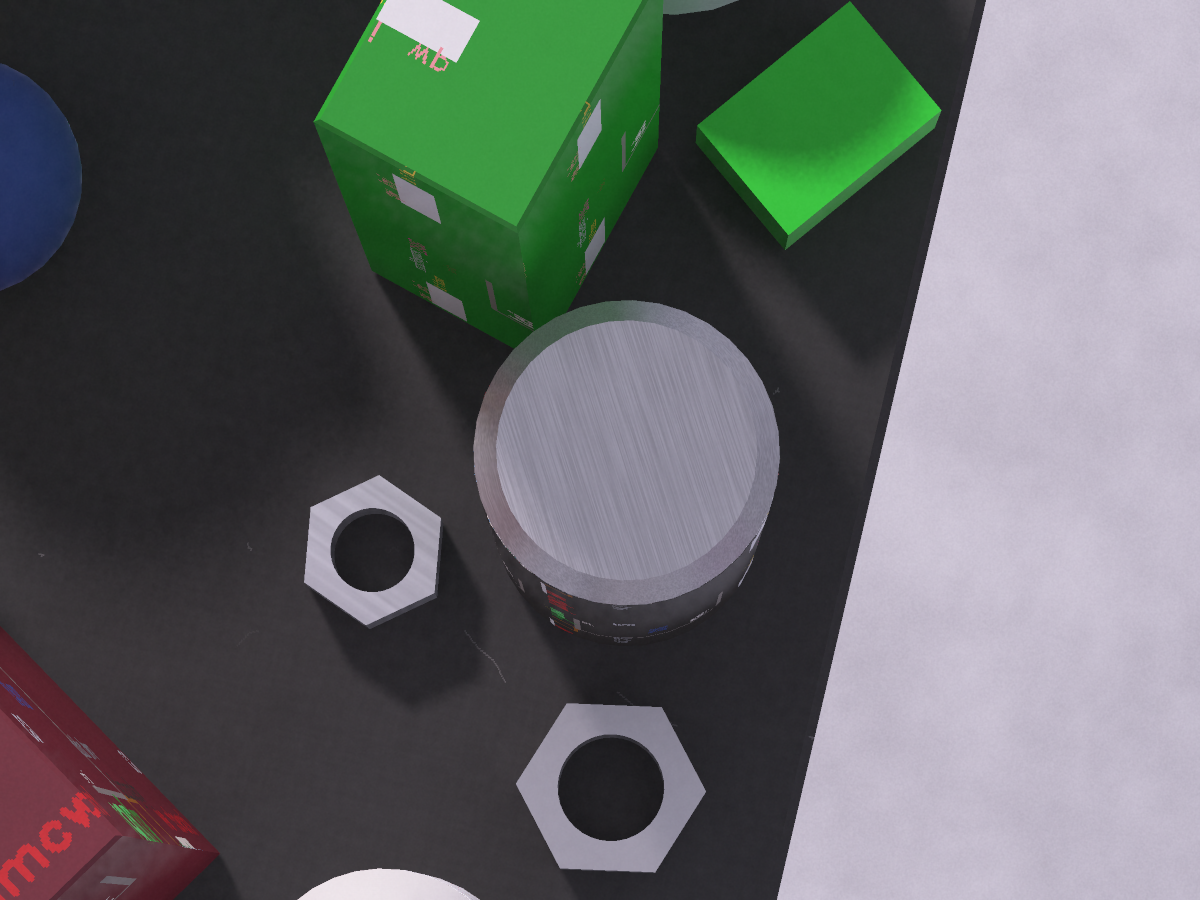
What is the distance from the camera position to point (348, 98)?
2.676ft

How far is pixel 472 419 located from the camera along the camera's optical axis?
3.277 feet

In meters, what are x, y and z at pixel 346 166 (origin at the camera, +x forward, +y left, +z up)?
(0.852, 0.043, 0.048)

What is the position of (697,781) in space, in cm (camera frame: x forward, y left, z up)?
(97.5, -1.9, -6.4)

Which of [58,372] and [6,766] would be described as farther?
[58,372]

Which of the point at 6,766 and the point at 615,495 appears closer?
the point at 6,766

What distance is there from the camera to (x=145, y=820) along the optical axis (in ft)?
2.882

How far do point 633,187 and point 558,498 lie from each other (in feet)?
0.484

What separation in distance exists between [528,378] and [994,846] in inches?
30.32

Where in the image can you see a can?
(626, 470)

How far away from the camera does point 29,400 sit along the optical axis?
3.280ft

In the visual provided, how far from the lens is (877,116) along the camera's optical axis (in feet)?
3.222

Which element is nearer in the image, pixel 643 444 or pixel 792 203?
pixel 643 444

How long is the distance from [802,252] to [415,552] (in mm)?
99

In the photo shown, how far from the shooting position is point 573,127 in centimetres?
81.5

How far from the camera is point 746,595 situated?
0.995 metres

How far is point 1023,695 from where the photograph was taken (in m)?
1.614

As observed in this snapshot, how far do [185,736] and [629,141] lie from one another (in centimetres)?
15.7
